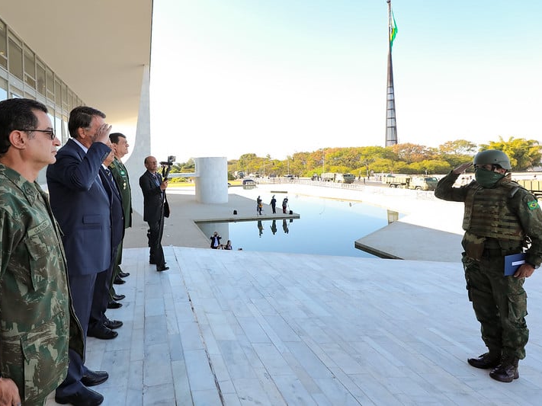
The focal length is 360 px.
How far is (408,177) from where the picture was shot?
32.9m

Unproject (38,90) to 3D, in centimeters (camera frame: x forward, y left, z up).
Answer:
(874, 562, 273)

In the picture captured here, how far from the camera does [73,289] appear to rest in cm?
213

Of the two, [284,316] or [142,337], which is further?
[284,316]

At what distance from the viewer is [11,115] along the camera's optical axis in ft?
4.40

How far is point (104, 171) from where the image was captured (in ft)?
8.92

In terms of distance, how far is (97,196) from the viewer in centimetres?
228

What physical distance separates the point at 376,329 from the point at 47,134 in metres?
3.29

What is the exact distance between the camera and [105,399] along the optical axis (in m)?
2.16

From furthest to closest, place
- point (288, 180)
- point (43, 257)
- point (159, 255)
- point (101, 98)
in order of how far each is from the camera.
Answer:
1. point (288, 180)
2. point (101, 98)
3. point (159, 255)
4. point (43, 257)

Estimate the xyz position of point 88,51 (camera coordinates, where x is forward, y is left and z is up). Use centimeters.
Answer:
(915, 461, 384)

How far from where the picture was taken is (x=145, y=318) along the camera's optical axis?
3421 millimetres

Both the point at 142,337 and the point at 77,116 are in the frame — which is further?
the point at 142,337

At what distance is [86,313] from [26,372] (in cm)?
100

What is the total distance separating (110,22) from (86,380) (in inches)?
287

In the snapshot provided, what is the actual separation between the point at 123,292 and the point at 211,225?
54.3ft

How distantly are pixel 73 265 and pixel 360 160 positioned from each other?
2738 inches

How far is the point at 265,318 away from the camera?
149 inches

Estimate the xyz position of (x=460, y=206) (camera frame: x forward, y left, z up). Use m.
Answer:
(20.74, -10.83, -0.18)

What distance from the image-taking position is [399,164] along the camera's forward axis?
2443 inches

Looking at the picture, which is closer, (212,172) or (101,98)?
(101,98)

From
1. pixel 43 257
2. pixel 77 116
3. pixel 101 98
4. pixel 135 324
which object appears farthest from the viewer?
pixel 101 98

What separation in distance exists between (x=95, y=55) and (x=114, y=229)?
8.54 meters
